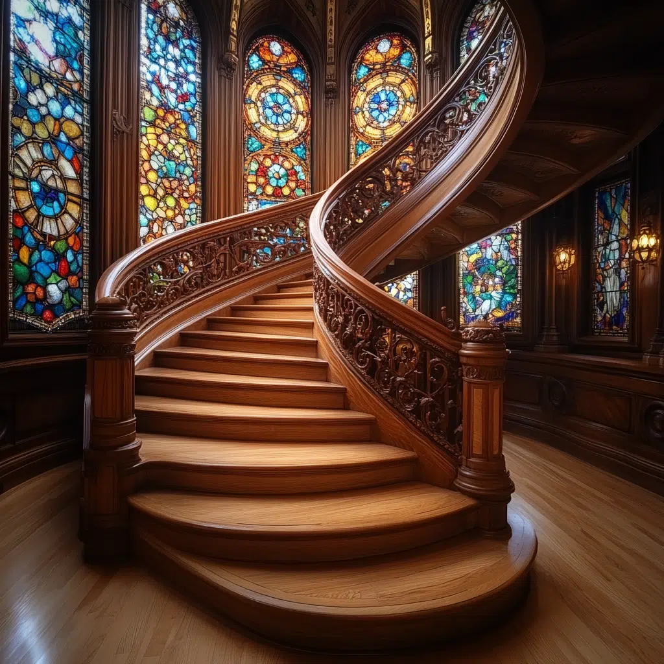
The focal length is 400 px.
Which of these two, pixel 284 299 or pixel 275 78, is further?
pixel 275 78

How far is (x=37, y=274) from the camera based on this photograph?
11.2 feet

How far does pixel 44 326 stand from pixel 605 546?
4.41 metres

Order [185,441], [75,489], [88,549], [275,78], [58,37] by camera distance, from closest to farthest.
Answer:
1. [88,549]
2. [185,441]
3. [75,489]
4. [58,37]
5. [275,78]

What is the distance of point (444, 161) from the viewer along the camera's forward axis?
3.81 m

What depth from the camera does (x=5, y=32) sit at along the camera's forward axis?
10.3 ft

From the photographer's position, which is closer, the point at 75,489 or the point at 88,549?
the point at 88,549

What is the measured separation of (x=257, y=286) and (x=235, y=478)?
2.69m

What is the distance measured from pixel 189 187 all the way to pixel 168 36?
6.19 feet

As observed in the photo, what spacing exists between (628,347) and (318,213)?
3.34 metres

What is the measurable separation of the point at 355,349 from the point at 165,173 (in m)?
3.92

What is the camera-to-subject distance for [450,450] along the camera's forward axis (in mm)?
2227

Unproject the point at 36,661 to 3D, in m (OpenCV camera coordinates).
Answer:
(-1.08, 1.20, 1.48)

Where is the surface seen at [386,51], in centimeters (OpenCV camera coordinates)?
(90, -464, 668)

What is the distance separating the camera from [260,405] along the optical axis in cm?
269

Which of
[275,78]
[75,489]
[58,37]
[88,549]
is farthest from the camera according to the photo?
[275,78]

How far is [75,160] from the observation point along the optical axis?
149 inches

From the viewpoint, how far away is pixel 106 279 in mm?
2982

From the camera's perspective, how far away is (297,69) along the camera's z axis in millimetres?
6605

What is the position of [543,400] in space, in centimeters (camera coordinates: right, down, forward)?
(250, 81, 476)

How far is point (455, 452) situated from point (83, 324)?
3487 mm

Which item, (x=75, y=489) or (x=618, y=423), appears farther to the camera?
(x=618, y=423)

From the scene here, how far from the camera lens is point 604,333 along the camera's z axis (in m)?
4.45
